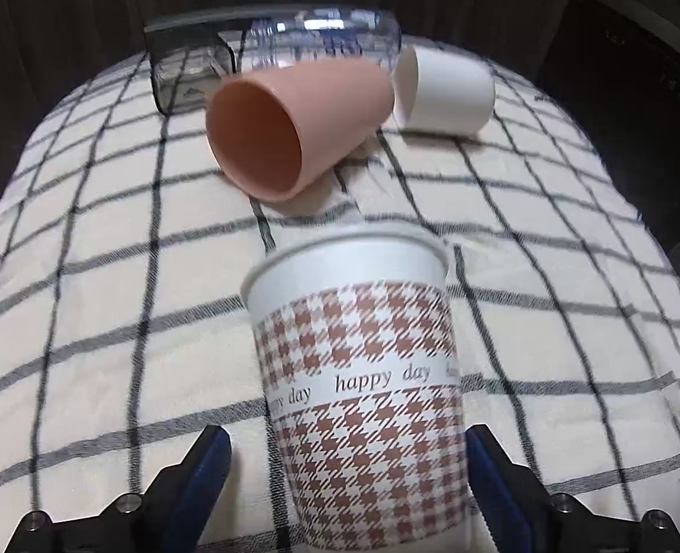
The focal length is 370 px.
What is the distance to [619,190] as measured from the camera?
10.61 inches

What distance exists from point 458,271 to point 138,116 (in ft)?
0.904

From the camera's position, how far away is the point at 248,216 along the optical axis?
0.194 m

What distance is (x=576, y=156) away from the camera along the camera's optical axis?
28.7 cm

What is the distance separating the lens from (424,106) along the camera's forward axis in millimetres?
224

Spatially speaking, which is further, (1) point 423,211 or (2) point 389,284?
(1) point 423,211

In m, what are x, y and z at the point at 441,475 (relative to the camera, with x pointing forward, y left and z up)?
(0.085, -0.027, -0.052)

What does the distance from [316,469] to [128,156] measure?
9.57 inches

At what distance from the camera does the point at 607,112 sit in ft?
1.794

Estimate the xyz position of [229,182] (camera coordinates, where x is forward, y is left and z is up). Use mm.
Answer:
(210, 66, 58)

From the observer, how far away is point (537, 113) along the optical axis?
0.326 metres

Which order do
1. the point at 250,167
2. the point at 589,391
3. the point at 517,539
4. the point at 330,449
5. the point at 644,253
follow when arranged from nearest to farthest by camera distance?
the point at 517,539 → the point at 330,449 → the point at 589,391 → the point at 250,167 → the point at 644,253

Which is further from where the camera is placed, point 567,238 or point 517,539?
point 567,238

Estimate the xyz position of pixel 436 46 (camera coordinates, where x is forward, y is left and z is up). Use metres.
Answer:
(0.400, -0.121, 0.307)

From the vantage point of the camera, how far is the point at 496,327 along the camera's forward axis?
0.168m

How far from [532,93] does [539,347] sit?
353 mm

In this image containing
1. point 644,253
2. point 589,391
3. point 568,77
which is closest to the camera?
point 589,391

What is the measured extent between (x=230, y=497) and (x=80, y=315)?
0.116 m

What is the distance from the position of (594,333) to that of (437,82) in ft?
0.604

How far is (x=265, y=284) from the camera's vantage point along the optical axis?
0.107 meters

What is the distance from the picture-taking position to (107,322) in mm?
149

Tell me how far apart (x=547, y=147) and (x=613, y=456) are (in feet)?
0.872
